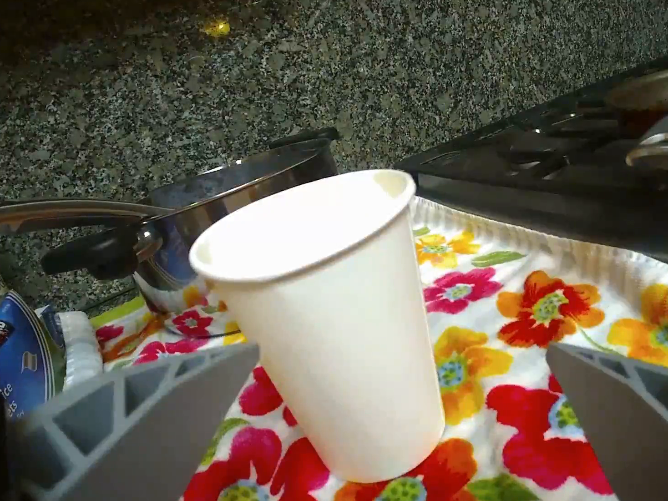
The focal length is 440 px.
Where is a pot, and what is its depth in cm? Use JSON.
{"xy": [148, 239], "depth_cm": 28.2}
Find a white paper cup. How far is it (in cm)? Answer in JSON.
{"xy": [314, 267], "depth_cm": 12.2}
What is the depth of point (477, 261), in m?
0.319
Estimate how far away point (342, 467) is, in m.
0.169
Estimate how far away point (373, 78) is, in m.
0.624
